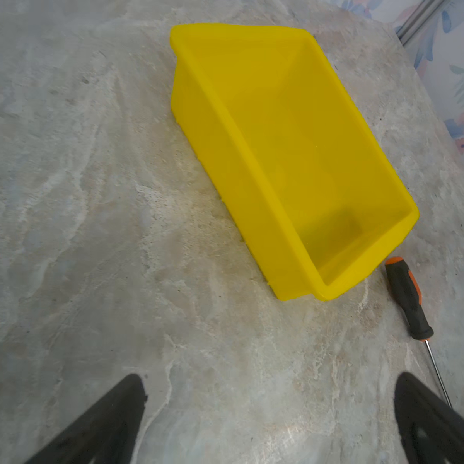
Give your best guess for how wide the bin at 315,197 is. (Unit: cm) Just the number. 24.3
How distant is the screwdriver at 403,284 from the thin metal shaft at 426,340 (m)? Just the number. 0.082
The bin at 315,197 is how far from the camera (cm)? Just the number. 31.6
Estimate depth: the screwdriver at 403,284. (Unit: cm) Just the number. 31.3
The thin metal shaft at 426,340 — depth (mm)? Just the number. 331
